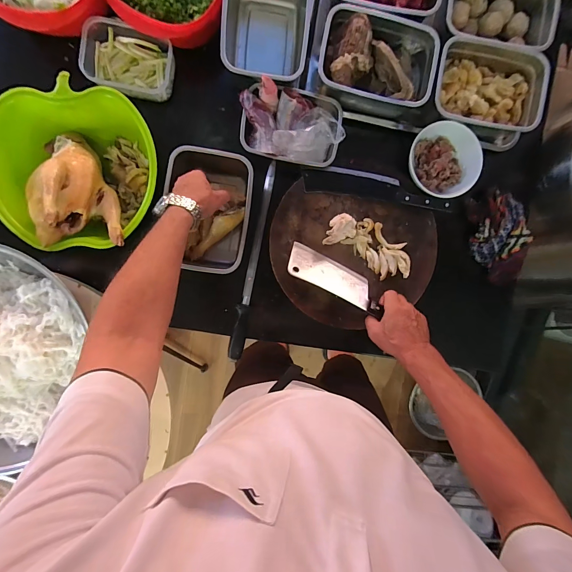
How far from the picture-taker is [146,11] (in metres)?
0.526

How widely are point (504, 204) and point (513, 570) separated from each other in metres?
0.607

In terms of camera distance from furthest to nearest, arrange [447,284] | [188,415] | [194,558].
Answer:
[188,415] > [447,284] > [194,558]

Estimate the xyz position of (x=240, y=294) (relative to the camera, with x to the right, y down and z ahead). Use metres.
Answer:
(-0.094, 0.016, 0.640)

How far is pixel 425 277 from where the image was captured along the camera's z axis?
618 millimetres

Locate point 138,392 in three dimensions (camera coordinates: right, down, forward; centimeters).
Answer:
(-13.5, 9.8, 28.9)

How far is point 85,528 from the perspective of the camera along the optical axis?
19.3 centimetres

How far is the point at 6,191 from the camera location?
53.3cm

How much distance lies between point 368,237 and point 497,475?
16.18 inches

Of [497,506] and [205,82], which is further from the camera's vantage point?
[205,82]

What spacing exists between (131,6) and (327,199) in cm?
46.2

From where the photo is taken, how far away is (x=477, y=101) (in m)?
0.570

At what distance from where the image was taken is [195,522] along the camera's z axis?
21.1cm

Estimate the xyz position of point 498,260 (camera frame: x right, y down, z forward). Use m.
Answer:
(0.452, -0.055, 0.641)

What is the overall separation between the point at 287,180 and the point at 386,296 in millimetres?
299

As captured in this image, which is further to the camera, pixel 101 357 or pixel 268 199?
pixel 268 199

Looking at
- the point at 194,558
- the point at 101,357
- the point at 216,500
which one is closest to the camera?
the point at 194,558

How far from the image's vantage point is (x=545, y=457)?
1.454 metres

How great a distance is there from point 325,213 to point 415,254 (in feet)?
0.657

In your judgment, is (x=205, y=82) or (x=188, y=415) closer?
(x=205, y=82)

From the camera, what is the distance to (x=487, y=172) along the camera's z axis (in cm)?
64.6

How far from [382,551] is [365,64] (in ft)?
2.236

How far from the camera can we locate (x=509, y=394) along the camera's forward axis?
1.278 meters
